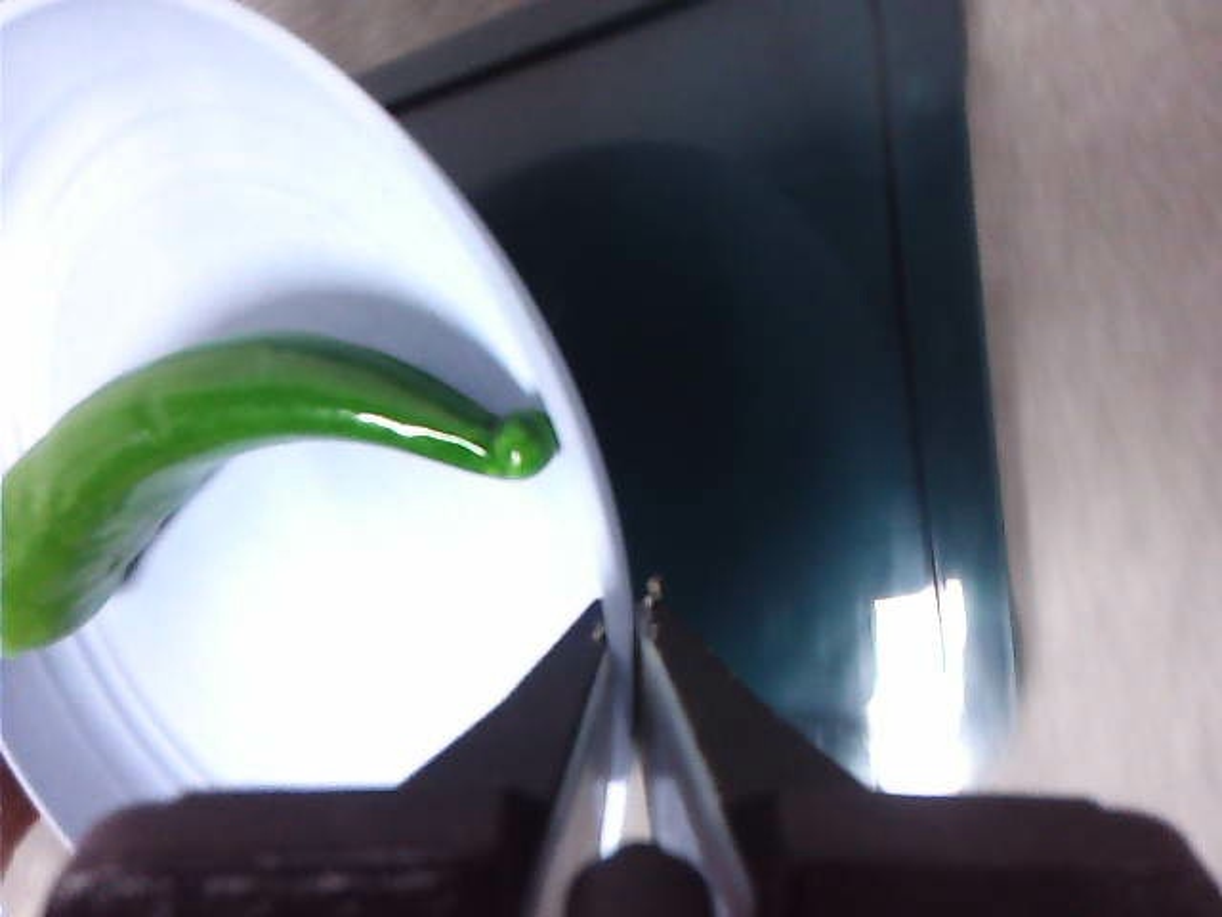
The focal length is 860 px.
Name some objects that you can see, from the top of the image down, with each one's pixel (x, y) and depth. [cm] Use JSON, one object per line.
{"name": "dark green tray", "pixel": [743, 232], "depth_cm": 17.5}
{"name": "green chili pepper", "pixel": [81, 507], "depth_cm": 17.2}

